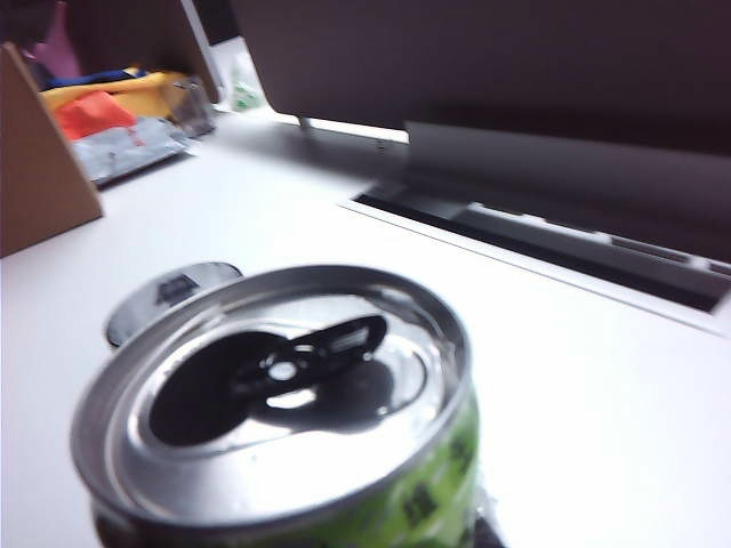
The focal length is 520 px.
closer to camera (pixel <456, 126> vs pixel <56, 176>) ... Pixel <456, 126>
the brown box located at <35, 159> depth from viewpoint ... 68.6 cm
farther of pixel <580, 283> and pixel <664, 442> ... Pixel <580, 283>
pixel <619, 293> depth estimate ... 34.4 cm
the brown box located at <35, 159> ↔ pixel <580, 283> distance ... 68.9 cm
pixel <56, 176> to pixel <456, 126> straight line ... 54.1 cm
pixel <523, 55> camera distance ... 46.1 cm
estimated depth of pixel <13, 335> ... 51.8 cm
